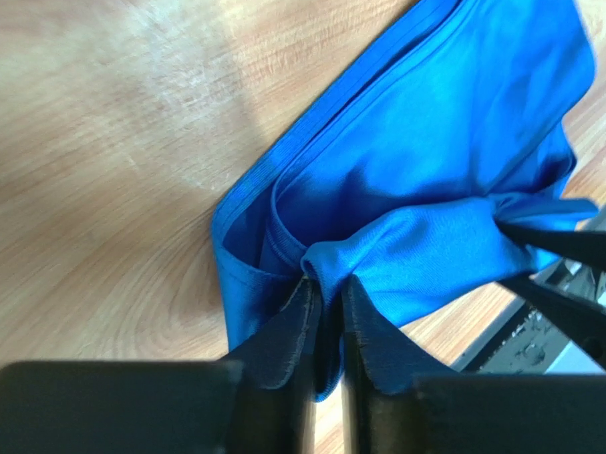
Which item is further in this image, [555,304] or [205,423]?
[555,304]

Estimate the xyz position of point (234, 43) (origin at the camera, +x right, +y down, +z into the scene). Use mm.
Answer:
(-19, -51, 121)

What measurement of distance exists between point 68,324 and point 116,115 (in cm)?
5.9

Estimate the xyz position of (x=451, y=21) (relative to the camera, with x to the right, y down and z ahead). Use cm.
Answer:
(5.7, -7.9, 16.3)

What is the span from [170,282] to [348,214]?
0.231 feet

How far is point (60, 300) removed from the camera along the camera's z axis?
120 mm

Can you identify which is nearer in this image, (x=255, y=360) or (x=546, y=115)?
(x=255, y=360)

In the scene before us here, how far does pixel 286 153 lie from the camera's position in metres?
0.144

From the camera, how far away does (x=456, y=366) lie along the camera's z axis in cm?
29.7

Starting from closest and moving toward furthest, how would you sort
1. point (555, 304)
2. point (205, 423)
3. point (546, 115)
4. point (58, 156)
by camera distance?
point (205, 423) < point (58, 156) < point (555, 304) < point (546, 115)

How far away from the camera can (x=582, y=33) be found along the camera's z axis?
0.215 metres

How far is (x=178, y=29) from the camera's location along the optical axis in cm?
11.2

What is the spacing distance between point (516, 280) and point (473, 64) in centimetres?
10.4

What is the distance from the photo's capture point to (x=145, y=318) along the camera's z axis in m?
0.137

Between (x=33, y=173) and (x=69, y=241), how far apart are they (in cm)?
1.9

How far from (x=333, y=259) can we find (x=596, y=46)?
0.764 feet

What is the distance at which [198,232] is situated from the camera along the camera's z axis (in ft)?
0.449

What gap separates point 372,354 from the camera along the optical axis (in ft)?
0.259

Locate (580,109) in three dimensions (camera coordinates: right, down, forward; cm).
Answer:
(17.8, -7.5, 26.5)

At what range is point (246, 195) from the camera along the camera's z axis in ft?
0.459

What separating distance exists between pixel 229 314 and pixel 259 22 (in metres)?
0.091

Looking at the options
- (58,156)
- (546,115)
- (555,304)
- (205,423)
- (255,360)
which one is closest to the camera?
(205,423)

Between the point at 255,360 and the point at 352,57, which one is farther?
the point at 352,57
